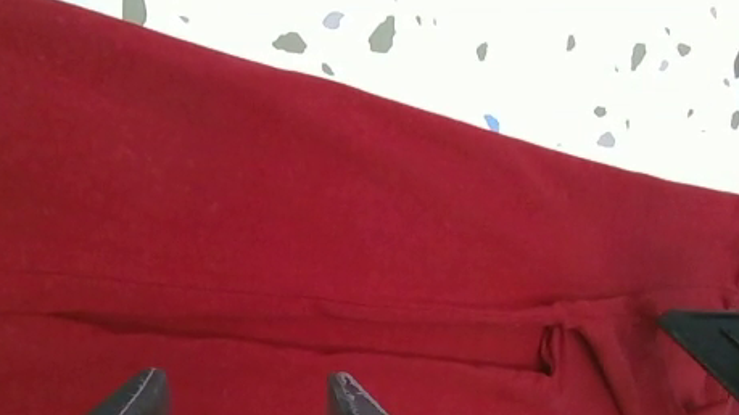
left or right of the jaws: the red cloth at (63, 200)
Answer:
left
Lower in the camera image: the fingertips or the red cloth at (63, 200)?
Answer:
the fingertips
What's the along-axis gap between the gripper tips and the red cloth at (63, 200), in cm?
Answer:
11.5 centimeters
